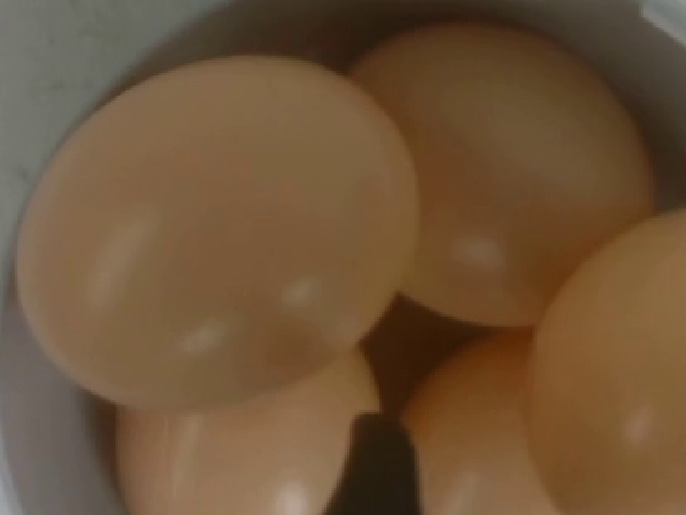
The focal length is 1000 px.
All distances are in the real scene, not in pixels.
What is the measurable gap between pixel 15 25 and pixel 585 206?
0.10m

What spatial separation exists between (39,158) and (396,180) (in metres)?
0.09

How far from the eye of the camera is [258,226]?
12.0cm

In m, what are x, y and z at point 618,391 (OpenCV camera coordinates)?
(0.034, 0.016, 0.125)

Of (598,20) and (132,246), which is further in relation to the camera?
(598,20)

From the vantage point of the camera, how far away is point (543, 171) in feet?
0.47

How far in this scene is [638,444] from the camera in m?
0.12

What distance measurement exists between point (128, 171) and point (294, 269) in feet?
0.08

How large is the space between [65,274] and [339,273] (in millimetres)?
34

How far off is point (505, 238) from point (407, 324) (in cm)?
3.7

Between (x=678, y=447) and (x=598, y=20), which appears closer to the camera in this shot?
(x=678, y=447)

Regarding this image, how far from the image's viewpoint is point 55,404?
6.32 inches

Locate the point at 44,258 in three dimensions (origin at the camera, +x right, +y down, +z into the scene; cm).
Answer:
(-3.8, 0.0, 12.7)

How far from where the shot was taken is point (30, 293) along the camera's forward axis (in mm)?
129

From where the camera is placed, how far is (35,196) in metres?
0.13

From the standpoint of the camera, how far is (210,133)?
122mm

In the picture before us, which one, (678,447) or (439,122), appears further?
(439,122)

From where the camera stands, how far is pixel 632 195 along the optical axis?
0.15 m

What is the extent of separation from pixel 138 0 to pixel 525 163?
0.258 ft

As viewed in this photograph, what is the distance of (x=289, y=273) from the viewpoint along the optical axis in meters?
0.12

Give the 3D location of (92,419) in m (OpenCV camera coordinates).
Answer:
(-0.042, 0.027, 0.165)
